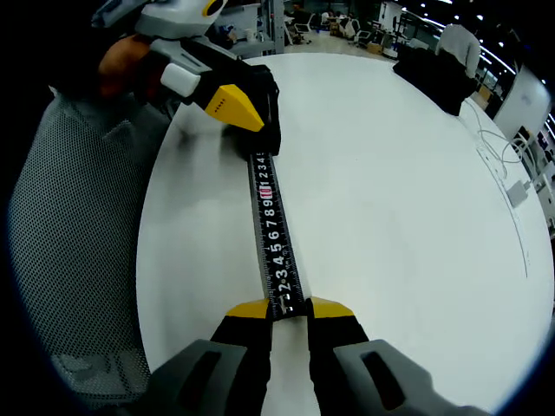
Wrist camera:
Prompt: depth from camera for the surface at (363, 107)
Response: About 23.7 cm

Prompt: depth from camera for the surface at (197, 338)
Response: About 11.3 cm

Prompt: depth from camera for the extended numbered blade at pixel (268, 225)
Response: About 13.8 cm

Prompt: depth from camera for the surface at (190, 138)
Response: About 21.7 cm

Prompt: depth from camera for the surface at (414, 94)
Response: About 28.4 cm

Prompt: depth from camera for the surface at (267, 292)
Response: About 12.7 cm

